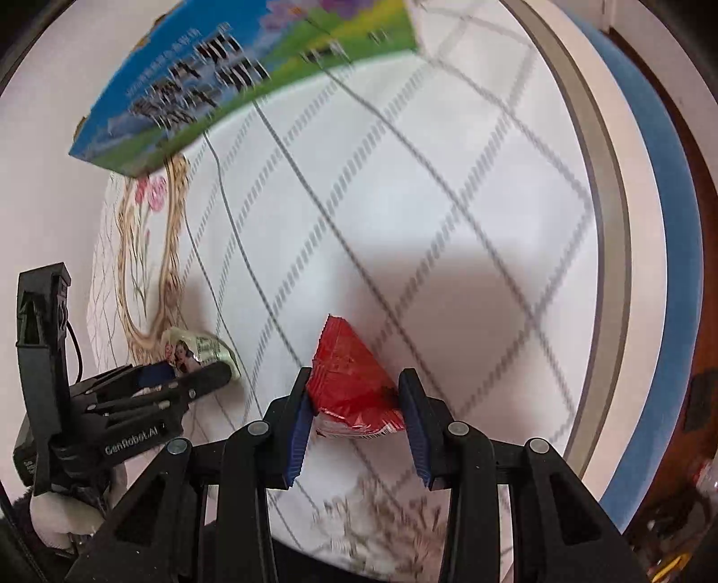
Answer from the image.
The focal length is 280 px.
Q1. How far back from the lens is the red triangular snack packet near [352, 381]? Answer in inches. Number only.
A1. 4.1

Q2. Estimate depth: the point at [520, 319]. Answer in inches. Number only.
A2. 4.2

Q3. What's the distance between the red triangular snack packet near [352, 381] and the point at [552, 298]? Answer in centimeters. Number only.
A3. 9.3

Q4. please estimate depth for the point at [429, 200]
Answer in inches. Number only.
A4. 4.6

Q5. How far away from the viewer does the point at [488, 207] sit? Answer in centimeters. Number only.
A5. 10.8

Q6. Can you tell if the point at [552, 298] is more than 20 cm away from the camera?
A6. No

